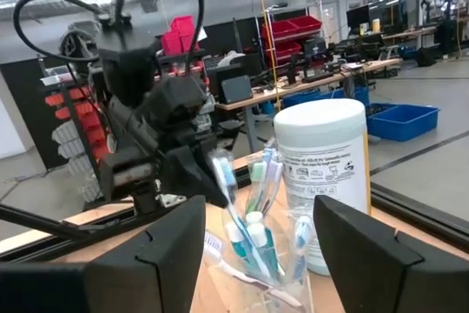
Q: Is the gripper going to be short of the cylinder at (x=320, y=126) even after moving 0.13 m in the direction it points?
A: Yes.
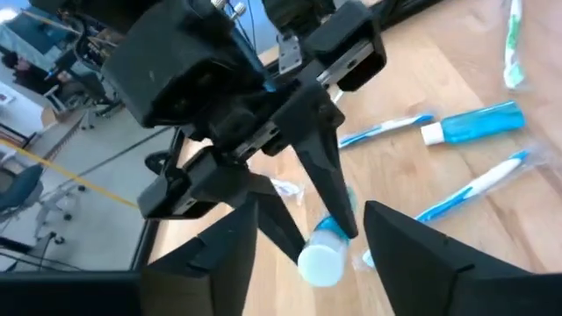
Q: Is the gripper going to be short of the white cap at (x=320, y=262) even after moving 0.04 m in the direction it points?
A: No.
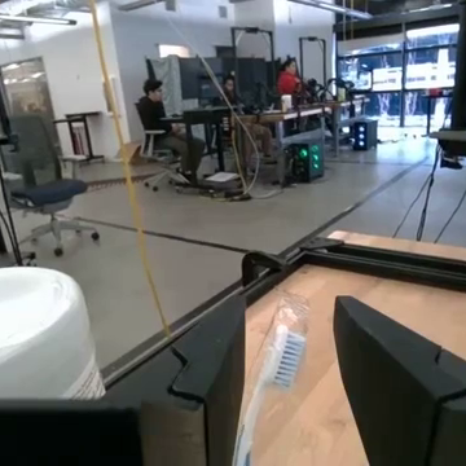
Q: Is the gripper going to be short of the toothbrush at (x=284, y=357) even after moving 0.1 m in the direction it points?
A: No.
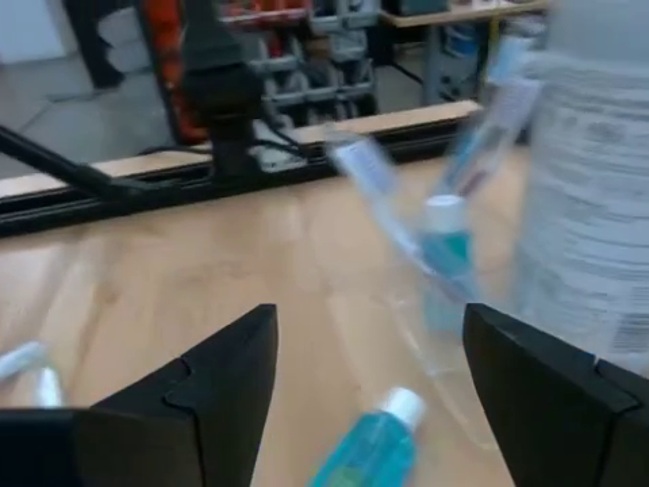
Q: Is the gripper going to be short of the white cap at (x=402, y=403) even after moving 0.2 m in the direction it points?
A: No.
